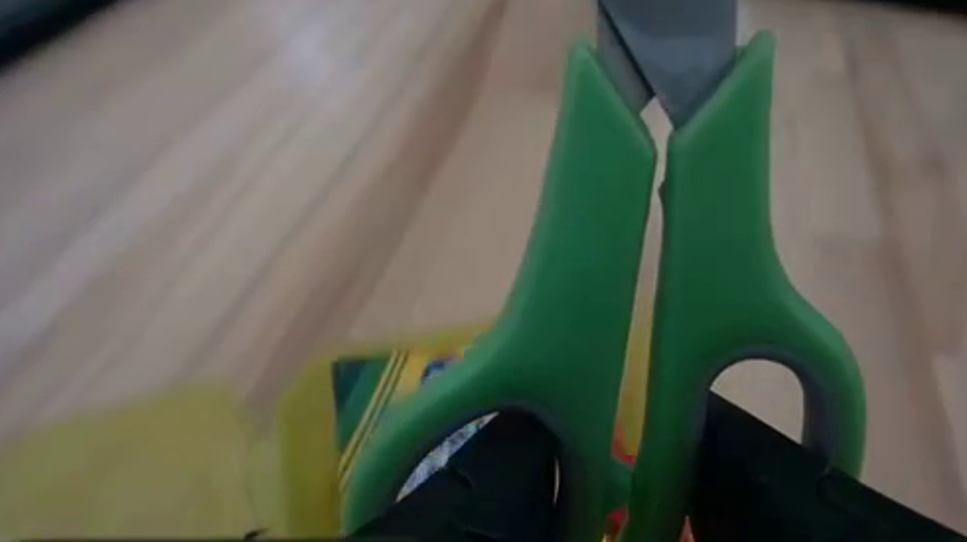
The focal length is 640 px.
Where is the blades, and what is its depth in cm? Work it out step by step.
Position in the image: (668, 8)
Endpoints: (598, 38), (735, 38)
Size in the image = 735 - 598 = 137 px
True size ≈ 1.7 cm
Distance from the camera = focal length × true size / size in the image = 640 × 1.7 / 137 = 7.9 cm
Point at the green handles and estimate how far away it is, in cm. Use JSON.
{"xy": [585, 395], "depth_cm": 8.5}
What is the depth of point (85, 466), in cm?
21.2
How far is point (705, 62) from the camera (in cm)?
8.0
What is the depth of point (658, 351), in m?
0.086
